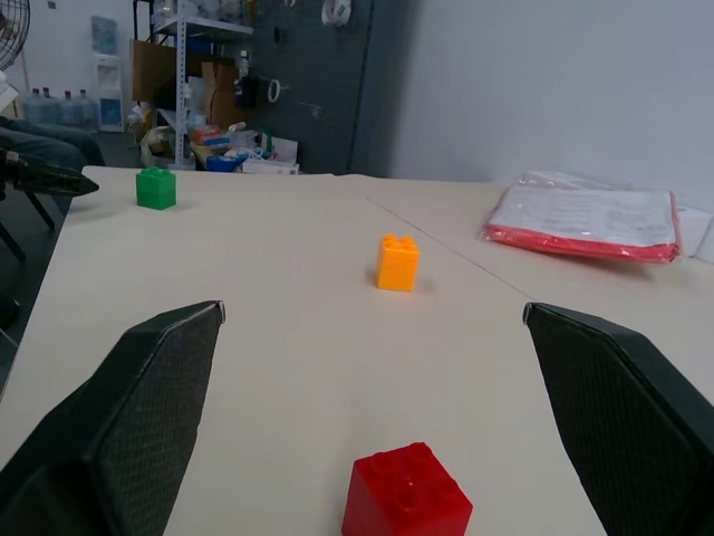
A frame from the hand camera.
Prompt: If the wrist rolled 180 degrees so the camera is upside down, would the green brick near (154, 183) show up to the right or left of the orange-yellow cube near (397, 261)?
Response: right

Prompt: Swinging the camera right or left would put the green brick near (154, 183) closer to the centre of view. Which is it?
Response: left

